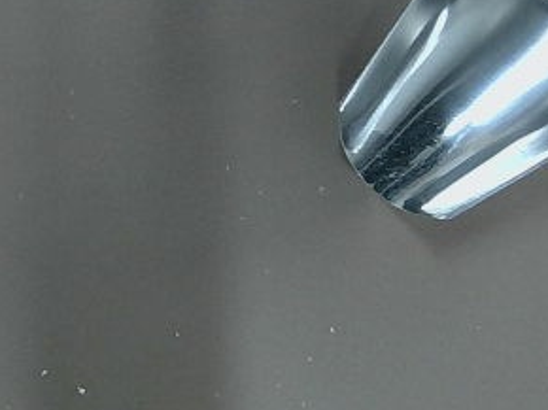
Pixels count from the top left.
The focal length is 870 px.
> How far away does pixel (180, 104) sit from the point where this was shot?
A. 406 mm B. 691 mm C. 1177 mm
A. 406 mm
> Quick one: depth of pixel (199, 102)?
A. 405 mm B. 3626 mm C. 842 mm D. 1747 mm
A. 405 mm
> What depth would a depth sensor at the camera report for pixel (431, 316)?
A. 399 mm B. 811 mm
A. 399 mm
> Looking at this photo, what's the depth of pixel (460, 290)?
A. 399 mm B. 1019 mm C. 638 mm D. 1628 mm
A. 399 mm
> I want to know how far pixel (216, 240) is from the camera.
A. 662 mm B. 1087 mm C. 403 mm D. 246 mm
C. 403 mm
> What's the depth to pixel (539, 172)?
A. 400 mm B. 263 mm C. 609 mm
A. 400 mm
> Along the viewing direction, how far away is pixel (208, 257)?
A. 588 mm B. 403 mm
B. 403 mm
